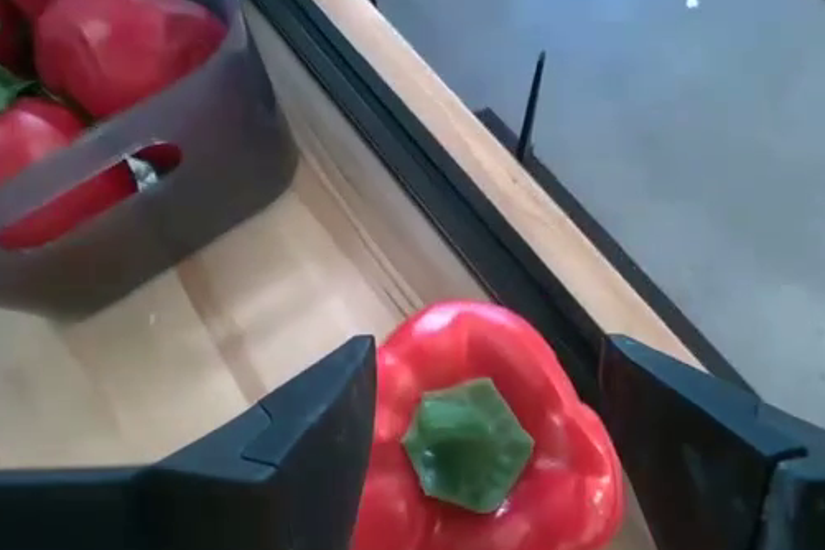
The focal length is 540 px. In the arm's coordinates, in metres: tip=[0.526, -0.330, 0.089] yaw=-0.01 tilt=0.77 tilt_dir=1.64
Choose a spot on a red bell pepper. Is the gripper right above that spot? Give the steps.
Red bell pepper: at (468, 498)
Spot straight below the gripper: (499, 374)
Error right in the image ≈ -0.007 m
Error up in the image ≈ -0.027 m
Image right, in the arm's axes = (cos(yaw), sin(yaw)) = (cos(-0.01), sin(-0.01)) = (1.000, -0.010)
Image up, in the arm's axes = (-sin(yaw), cos(yaw)) = (0.010, 1.000)
Move = error right × image right + error up × image up = -0.007 × (1.000, -0.010) + (-0.027) × (0.010, 1.000) = (-0.007, -0.027) m
Goal = tip + move = (0.526, -0.330) + (-0.007, -0.027) = (0.519, -0.357) m
Length of the move = √((-0.007)² + (-0.027)²) = 0.028 m
Lined up (within 0.02 m)? 0.028 ≥ 0.02, so no
